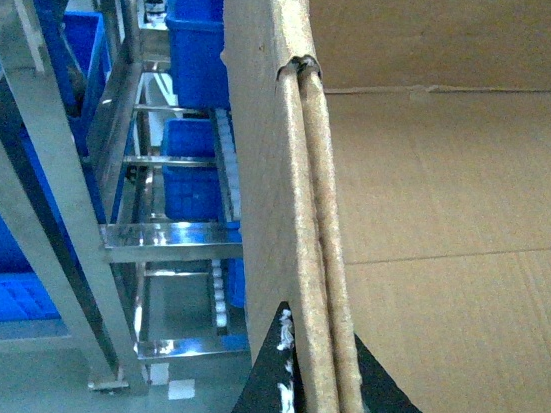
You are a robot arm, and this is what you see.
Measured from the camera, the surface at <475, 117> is 34.5 centimeters away.
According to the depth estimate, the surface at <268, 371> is 6.7 centimeters from the camera.
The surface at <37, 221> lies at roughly 44.7 centimeters from the camera.
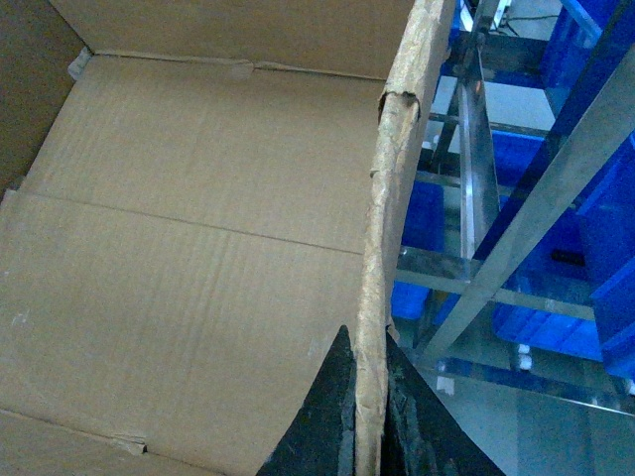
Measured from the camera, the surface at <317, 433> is 6.4 centimeters away.
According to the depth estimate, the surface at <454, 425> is 6.6 centimeters from the camera.
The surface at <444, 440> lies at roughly 6.3 centimeters from the camera.
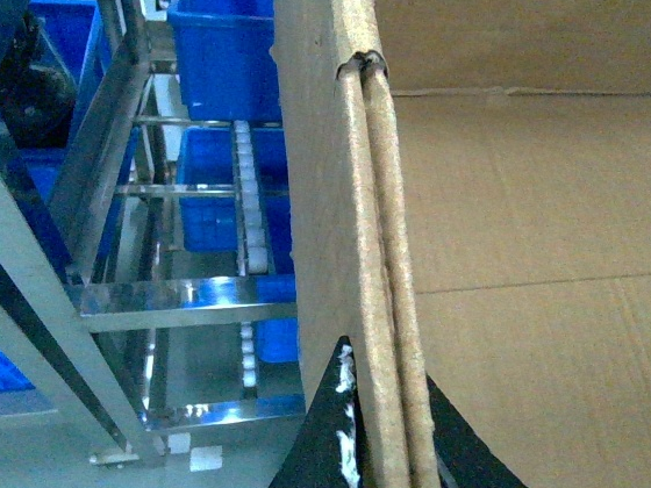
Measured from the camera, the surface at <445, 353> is 25.9 centimeters away.
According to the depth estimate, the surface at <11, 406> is 65.5 centimeters from the camera.
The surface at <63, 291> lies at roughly 42.6 centimeters from the camera.
